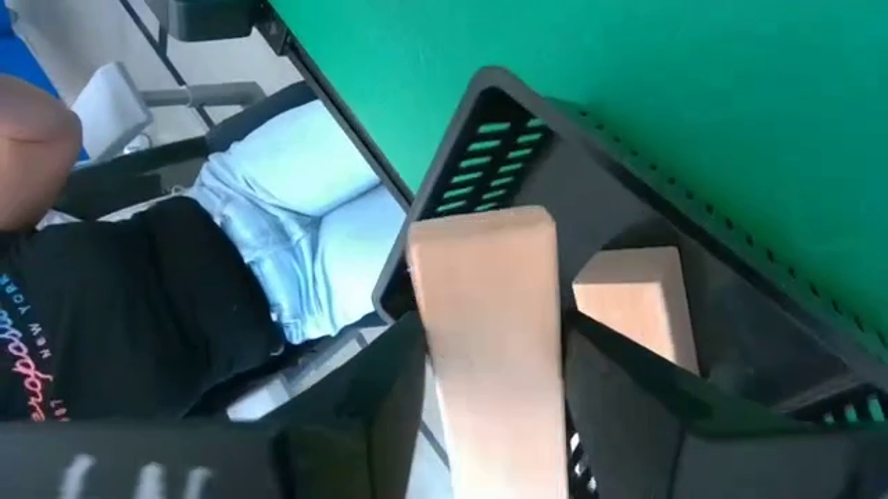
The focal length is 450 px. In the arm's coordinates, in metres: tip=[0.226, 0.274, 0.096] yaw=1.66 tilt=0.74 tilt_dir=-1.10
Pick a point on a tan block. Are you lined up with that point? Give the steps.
Tan block: pixel (489, 326)
Going straight down, the gripper lands at: (488, 326)
Error right in the image ≈ 0.007 m
Error up in the image ≈ 0.010 m
Image right, in the arm's axes = (cos(yaw), sin(yaw)) = (cos(1.66), sin(1.66)) = (-0.089, 0.996)
Image up, in the arm's axes = (-sin(yaw), cos(yaw)) = (-0.996, -0.089)
Move = error right · image right + error up · image up = 0.007 · (-0.089, 0.996) + 0.010 · (-0.996, -0.089) = (-0.011, 0.006) m
Target = tip + move = (0.226, 0.274) + (-0.011, 0.006) = (0.215, 0.280) m
Length of the move = √((-0.011)² + 0.006²) = 0.013 m
Lined up (within 0.02 m)? 0.013 < 0.02, so yes
